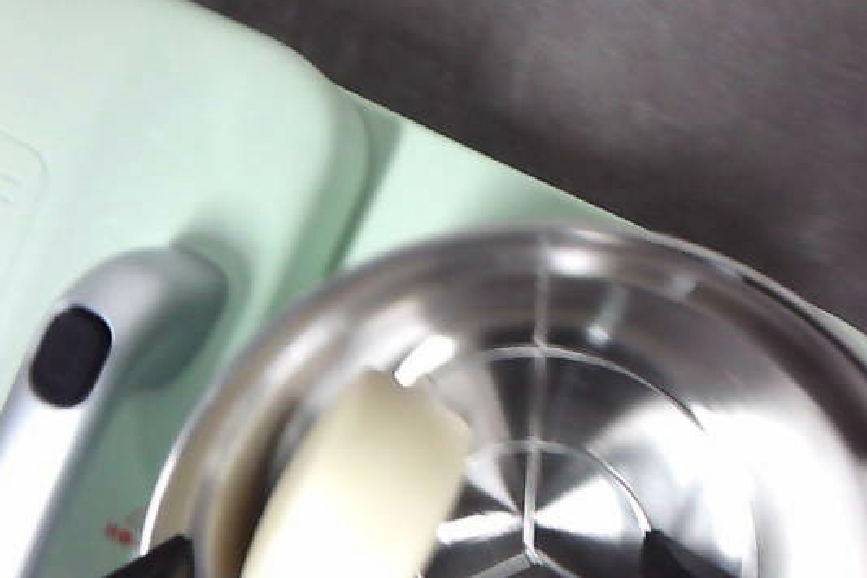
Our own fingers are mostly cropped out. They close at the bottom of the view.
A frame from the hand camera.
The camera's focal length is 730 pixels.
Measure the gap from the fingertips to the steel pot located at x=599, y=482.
75 mm
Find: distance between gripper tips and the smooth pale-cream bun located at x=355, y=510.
31 mm
